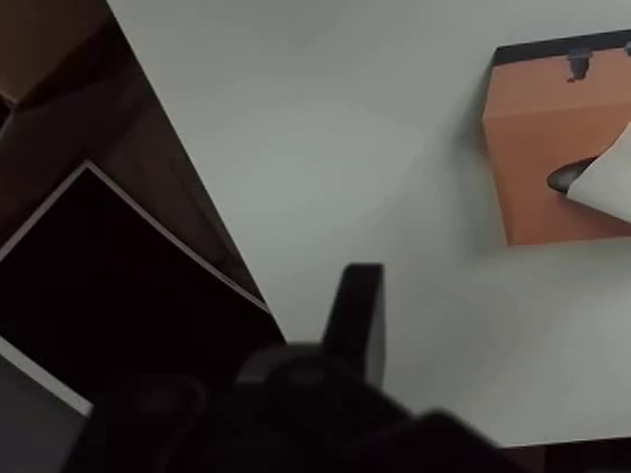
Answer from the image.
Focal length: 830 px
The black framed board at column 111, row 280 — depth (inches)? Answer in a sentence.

The black framed board at column 111, row 280 sits 63.6in from the camera.

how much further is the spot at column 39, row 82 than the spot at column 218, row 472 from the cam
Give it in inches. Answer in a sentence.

Relative to the camera, the spot at column 39, row 82 is deeper than the spot at column 218, row 472 by 39.8in.

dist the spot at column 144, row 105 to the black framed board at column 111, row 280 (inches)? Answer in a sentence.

The straight-line distance between the spot at column 144, row 105 and the black framed board at column 111, row 280 is 13.5in.

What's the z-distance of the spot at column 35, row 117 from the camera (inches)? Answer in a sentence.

Seen from the camera, the spot at column 35, row 117 lies at a depth of 49.0in.

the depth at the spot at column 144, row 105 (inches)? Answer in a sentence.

Measured from the camera, the spot at column 144, row 105 is 66.2in away.

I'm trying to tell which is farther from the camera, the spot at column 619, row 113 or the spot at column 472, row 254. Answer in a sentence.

Seen from the camera, of the spot at column 619, row 113 and the spot at column 472, row 254 the further one is the spot at column 472, row 254.

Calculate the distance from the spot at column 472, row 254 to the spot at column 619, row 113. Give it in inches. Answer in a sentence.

The distance from the spot at column 472, row 254 to the spot at column 619, row 113 is 11.2in.

